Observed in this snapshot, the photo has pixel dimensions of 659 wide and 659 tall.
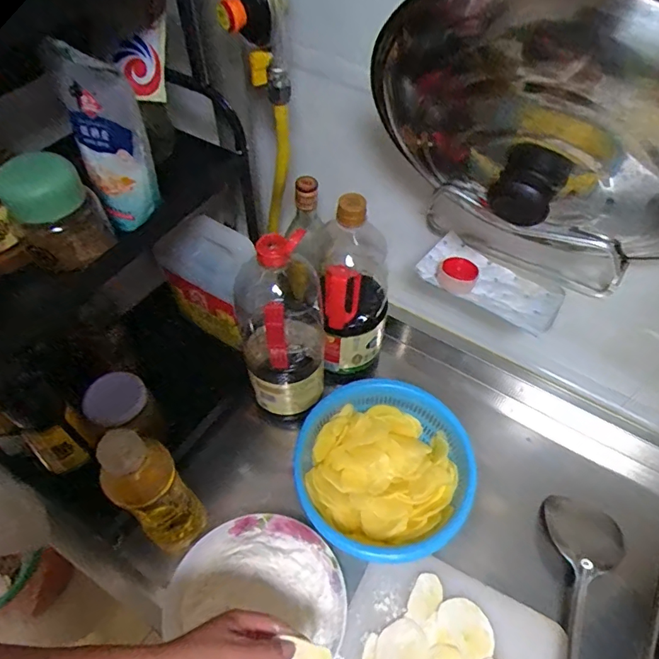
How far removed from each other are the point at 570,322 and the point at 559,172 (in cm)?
32.2

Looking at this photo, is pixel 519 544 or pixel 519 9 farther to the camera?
pixel 519 544

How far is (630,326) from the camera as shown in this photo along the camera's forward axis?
0.615 metres

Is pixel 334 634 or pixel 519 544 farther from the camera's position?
pixel 519 544

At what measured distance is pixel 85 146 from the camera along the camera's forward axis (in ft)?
1.479

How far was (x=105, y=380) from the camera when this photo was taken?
578mm

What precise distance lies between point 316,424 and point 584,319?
15.16 inches

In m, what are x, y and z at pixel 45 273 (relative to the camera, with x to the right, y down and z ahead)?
(-0.266, -0.052, 0.470)

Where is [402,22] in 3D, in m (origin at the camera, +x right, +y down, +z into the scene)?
(0.053, -0.221, 0.363)

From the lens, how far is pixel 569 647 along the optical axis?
0.518 metres

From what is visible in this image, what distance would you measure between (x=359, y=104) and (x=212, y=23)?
9.02 inches

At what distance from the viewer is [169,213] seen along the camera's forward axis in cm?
49.8

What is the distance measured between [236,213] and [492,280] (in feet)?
1.114

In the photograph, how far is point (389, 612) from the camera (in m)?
0.553

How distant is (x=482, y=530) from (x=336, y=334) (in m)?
0.631

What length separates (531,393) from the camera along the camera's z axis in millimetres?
723

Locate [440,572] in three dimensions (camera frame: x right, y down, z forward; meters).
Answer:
(0.136, 0.297, 0.582)

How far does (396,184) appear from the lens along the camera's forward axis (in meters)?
0.774

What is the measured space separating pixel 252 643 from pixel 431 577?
251 mm

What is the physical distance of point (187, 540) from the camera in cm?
59.7

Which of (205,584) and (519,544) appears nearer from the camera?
(205,584)

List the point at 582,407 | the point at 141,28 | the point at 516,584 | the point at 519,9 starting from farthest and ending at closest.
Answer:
1. the point at 516,584
2. the point at 582,407
3. the point at 141,28
4. the point at 519,9

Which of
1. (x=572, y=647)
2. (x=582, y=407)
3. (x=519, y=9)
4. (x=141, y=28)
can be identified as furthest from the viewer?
(x=582, y=407)
